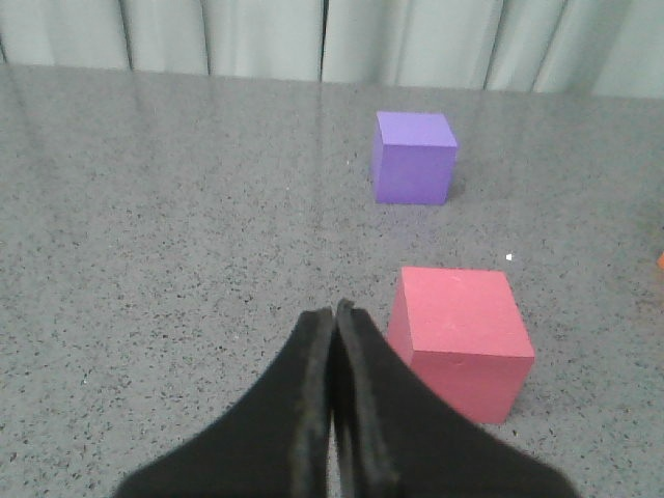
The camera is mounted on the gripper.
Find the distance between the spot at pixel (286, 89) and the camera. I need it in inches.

24.7in

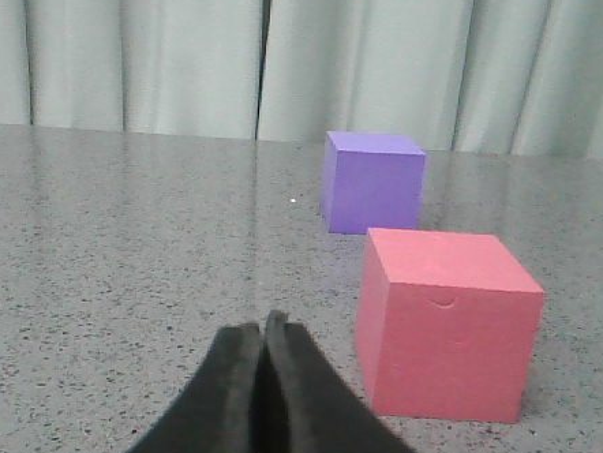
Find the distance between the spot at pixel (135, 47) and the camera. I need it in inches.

26.9in

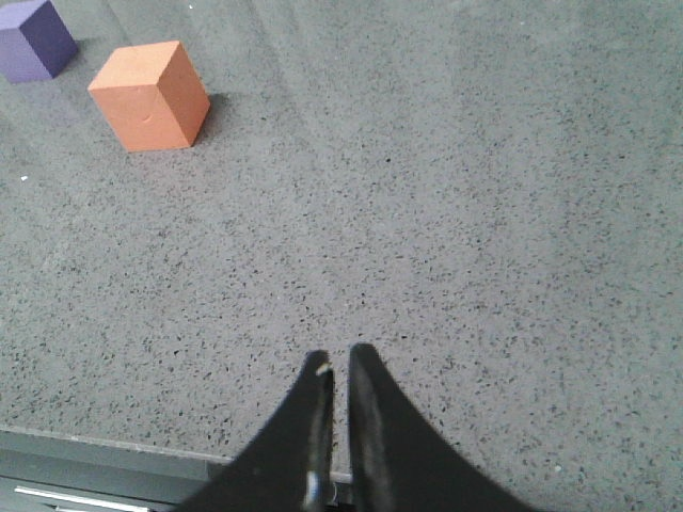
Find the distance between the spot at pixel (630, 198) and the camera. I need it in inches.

12.3in

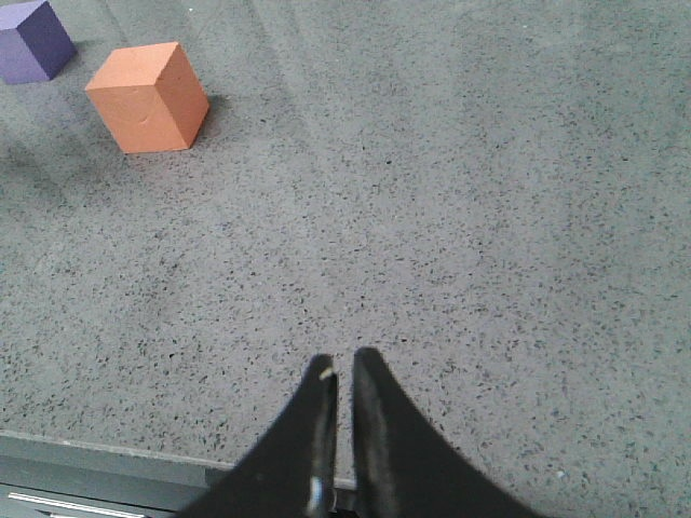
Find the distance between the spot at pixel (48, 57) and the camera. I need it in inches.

22.3in

